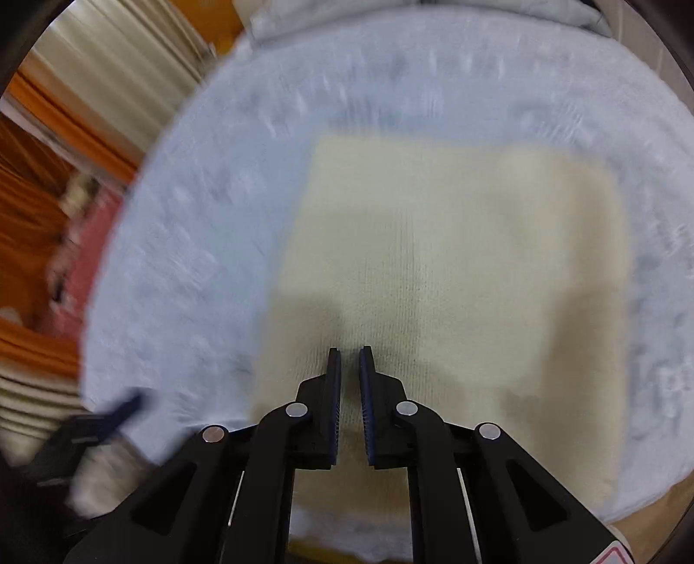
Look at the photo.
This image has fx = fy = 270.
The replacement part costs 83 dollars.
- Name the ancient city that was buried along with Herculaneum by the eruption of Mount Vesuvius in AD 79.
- The city was Pompeii.
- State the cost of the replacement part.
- 83 dollars
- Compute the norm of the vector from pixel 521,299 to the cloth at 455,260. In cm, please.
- approx. 5.9 centimetres
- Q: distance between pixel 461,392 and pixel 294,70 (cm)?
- approx. 63.2 centimetres
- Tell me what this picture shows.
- A black gripper is held over a pale cream piece of fabric lying on a light blue-grey patterned surface, with orange and striped material off to the left.
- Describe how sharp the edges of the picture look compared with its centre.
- The outer parts of the picture look blurry, while the centre is somewhat sharper.
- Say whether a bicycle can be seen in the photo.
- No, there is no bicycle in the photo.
